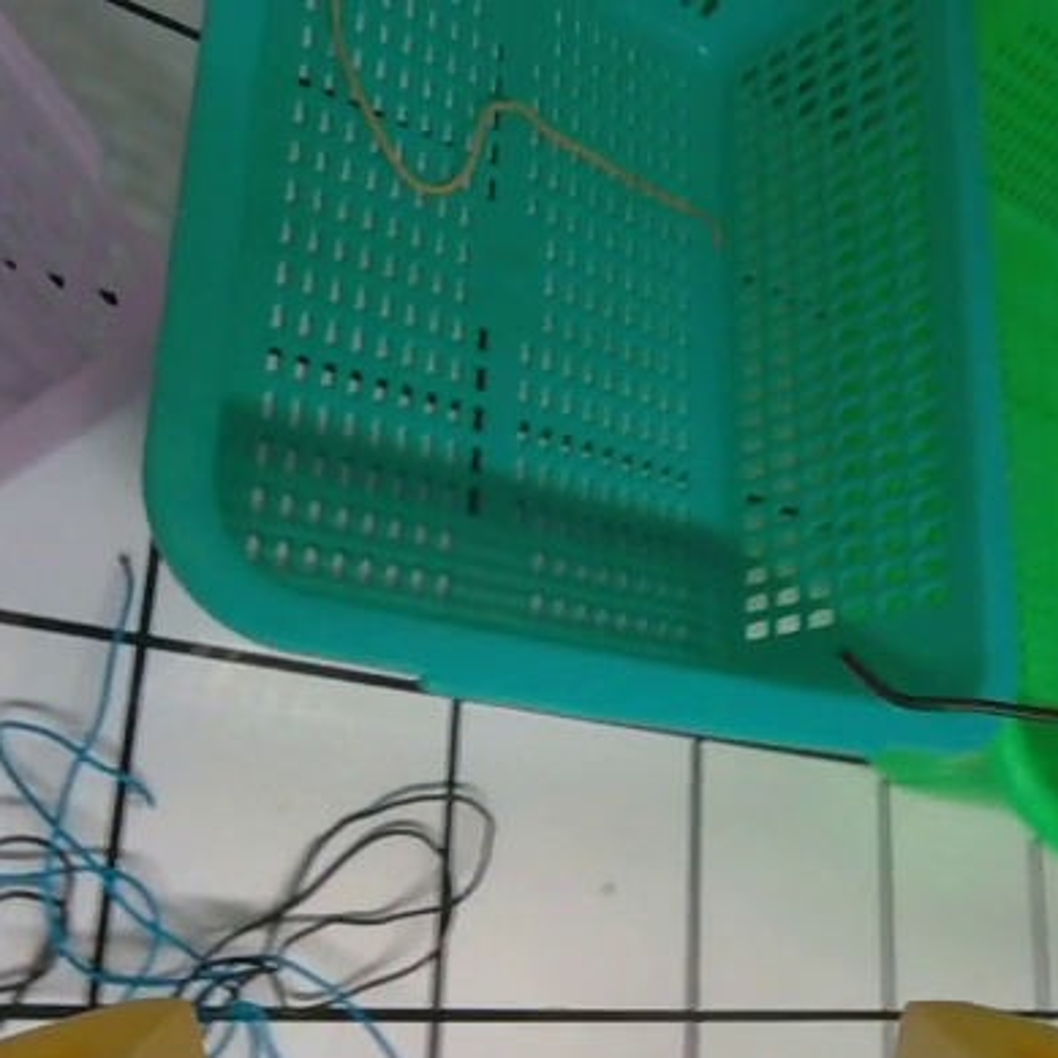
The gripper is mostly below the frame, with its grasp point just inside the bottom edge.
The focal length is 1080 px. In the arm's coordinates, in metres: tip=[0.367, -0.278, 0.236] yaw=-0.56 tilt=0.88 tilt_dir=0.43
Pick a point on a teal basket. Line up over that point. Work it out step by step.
Teal basket: at (548, 441)
Going straight down, the gripper lands at: (62, 961)
Offset right in the picture ≈ 0.143 m
Offset up in the picture ≈ 0.176 m
Picture right, in the arm's axes = (cos(yaw), sin(yaw)) = (cos(-0.56), sin(-0.56)) = (0.847, -0.531)
Picture up, in the arm's axes = (-sin(yaw), cos(yaw)) = (0.531, 0.847)
Move = offset right · picture right + offset up · picture up = 0.143 · (0.847, -0.531) + 0.176 · (0.531, 0.847) = (0.215, 0.073) m
Goal = tip + move = (0.367, -0.278) + (0.215, 0.073) = (0.582, -0.205) m
Distance to move = √(0.215² + 0.073²) = 0.227 m
Lined up already (within 0.02 m)? 0.227 ≥ 0.02, so no
